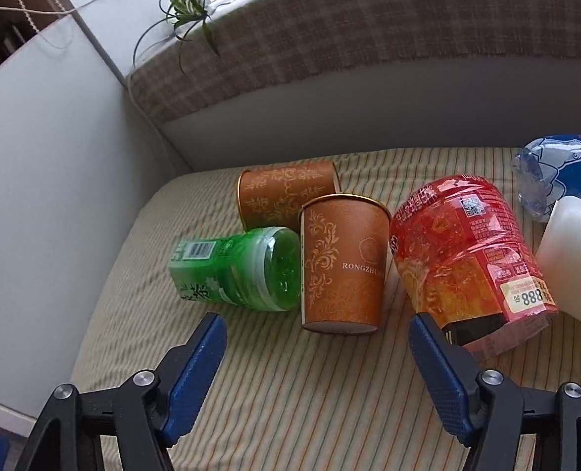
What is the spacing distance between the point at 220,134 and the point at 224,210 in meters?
0.221

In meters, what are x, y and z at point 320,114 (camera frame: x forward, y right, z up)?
(0.420, 0.042, 0.176)

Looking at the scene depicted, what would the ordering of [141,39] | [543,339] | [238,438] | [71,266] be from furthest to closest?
[141,39] > [71,266] > [238,438] > [543,339]

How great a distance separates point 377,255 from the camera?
0.192m

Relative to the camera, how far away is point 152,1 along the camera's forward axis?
46.9cm

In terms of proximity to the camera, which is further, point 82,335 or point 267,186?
point 82,335

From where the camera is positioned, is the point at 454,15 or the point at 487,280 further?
the point at 454,15

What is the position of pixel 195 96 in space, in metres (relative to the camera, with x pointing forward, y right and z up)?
(0.463, -0.165, 0.235)

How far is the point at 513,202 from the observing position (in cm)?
20.7

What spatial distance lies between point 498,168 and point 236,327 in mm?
286

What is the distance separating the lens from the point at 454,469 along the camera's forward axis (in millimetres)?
124

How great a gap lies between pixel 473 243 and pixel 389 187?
0.160 m

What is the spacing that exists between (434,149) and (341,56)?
17.0cm

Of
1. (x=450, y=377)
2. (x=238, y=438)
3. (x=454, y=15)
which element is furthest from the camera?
(x=454, y=15)

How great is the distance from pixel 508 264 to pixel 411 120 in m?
0.313

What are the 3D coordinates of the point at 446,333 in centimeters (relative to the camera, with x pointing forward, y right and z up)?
(12.3, 7.1, -4.6)

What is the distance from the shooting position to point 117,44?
43.8 centimetres

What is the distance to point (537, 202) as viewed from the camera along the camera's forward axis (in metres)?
0.164

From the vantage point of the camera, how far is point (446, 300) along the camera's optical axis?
5.07 inches

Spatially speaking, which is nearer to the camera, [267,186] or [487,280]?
[487,280]

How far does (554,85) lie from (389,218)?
0.984 ft

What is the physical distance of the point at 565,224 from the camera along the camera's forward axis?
0.118 metres

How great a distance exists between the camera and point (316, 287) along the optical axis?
0.187 metres
